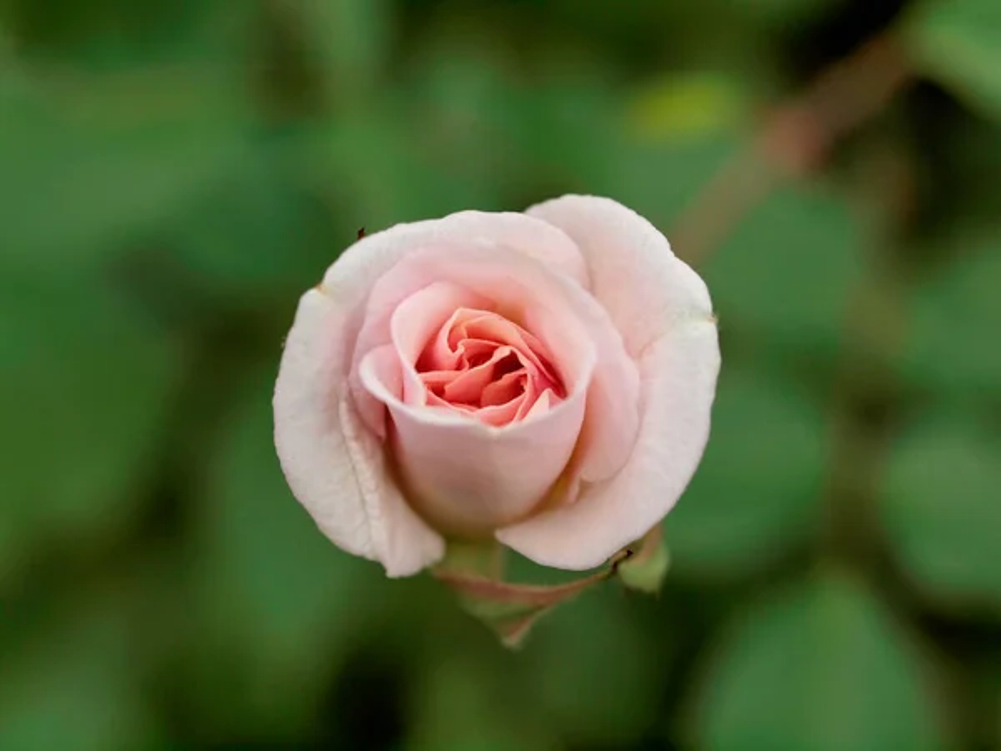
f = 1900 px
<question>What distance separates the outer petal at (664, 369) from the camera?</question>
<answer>218 mm</answer>
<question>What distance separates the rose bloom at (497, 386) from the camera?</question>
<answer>221 mm</answer>
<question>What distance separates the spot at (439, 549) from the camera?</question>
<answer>238 mm</answer>
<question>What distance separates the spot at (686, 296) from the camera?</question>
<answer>217 mm</answer>
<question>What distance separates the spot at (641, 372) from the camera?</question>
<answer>222 mm</answer>
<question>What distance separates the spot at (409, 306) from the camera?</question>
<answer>217 mm</answer>
